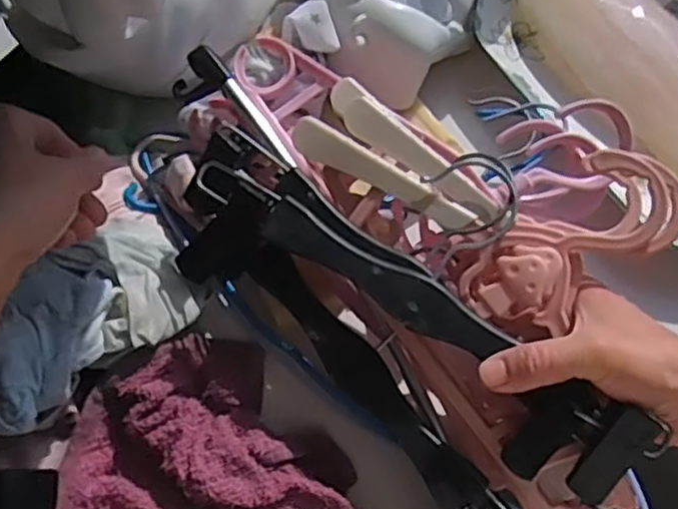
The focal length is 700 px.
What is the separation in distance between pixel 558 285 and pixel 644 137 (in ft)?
0.662

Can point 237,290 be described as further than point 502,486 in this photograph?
Yes

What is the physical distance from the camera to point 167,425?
0.402 metres

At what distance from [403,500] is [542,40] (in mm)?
367

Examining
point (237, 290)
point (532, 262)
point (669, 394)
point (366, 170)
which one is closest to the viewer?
point (669, 394)

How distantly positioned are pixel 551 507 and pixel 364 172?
21.3cm

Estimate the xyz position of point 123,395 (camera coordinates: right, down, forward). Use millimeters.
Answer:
(-126, 83, 412)

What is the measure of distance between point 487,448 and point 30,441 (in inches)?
10.47

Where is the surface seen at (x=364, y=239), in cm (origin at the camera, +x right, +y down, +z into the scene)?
(1.4, -0.8, 39.3)

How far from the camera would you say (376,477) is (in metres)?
0.415

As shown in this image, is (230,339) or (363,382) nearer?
(363,382)

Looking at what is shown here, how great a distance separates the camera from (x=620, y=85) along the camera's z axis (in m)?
0.513

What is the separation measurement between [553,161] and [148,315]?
277 mm

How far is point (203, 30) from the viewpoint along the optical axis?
1.546 feet

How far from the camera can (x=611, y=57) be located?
516mm

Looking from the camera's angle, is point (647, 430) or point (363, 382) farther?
point (363, 382)

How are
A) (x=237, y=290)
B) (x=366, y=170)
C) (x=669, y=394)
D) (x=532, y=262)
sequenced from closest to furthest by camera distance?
1. (x=669, y=394)
2. (x=532, y=262)
3. (x=366, y=170)
4. (x=237, y=290)

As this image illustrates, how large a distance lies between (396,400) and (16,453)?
0.743 feet

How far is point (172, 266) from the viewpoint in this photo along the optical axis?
442 mm

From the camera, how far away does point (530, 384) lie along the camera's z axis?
1.117 feet

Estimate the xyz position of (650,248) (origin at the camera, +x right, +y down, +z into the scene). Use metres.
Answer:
(0.169, -0.003, 0.375)

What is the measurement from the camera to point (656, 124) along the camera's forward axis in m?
0.507

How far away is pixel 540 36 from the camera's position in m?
0.555
